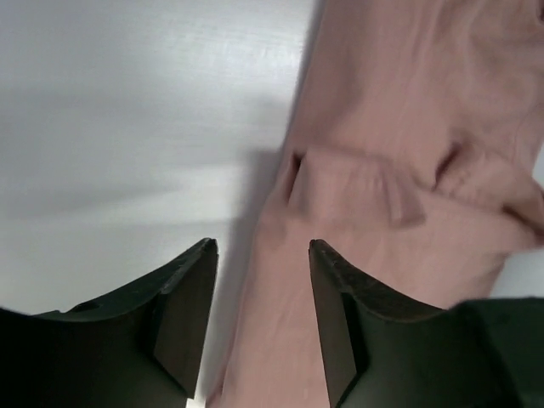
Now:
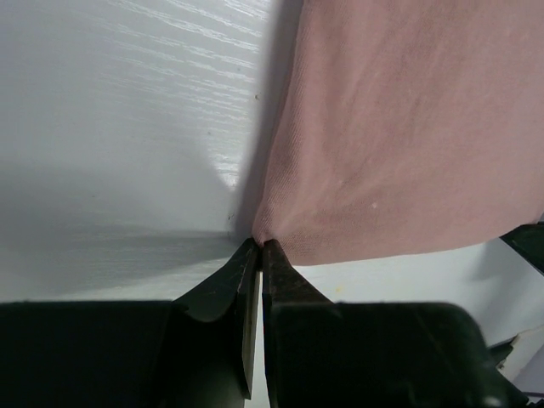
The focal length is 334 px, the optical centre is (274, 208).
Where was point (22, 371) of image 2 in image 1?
on the gripper
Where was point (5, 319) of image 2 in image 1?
on the gripper
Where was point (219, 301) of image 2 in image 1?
on the gripper
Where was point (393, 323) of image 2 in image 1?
on the gripper
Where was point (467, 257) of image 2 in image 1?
out of view
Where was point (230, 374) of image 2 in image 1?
on the gripper
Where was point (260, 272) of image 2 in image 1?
on the gripper
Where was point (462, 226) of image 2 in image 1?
out of view
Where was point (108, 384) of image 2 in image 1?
on the gripper
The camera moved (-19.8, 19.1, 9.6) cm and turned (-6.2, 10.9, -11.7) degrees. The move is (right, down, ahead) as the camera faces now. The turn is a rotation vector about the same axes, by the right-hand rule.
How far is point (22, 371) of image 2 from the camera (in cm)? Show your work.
Match in image 1: it moves with the camera, so can't triangulate
Estimated depth ≈ 3.0 cm
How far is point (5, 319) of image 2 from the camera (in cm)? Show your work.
Match in image 1: it moves with the camera, so can't triangulate
Estimated depth ≈ 3.3 cm
